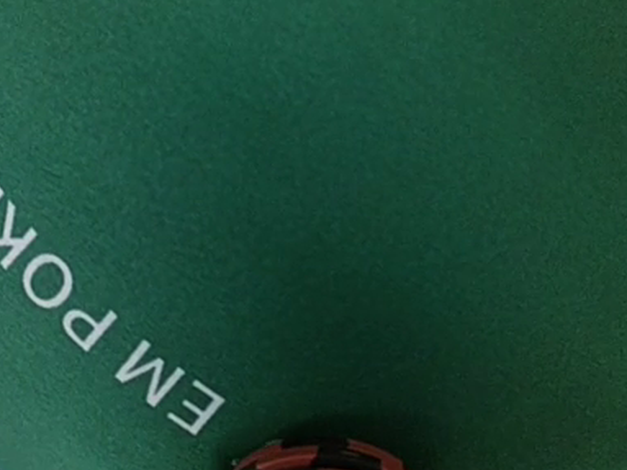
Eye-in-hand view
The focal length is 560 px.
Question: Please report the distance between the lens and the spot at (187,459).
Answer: Around 9.9 cm.

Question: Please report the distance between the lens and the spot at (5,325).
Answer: Around 9.4 cm.

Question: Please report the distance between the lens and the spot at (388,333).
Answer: Around 9.1 cm.

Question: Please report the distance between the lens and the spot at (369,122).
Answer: Around 8.3 cm.

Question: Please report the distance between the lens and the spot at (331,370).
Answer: Around 9.3 cm.

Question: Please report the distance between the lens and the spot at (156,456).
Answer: Around 9.9 cm.

